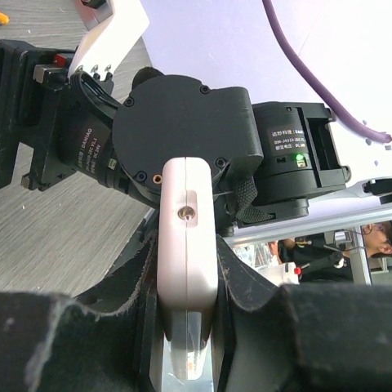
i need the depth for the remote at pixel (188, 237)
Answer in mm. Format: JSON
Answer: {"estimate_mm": 88}
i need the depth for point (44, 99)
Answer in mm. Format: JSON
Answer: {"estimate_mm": 194}
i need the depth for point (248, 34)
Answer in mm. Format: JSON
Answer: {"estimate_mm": 688}
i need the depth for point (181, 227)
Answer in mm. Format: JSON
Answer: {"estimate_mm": 90}
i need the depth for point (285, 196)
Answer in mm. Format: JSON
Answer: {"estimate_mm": 212}
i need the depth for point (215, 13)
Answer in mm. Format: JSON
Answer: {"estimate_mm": 679}
